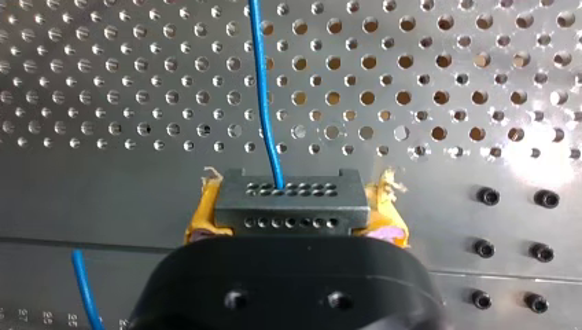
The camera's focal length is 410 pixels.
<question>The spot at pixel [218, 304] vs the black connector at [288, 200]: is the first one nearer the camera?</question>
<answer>Yes</answer>
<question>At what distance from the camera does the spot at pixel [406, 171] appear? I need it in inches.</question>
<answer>9.4 inches</answer>
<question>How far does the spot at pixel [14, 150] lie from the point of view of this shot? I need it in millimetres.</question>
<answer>283 millimetres</answer>
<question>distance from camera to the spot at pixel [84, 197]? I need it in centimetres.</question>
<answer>27.7 centimetres</answer>
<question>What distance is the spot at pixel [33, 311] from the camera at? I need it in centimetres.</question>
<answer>29.6 centimetres</answer>
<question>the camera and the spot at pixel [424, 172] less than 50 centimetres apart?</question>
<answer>Yes</answer>
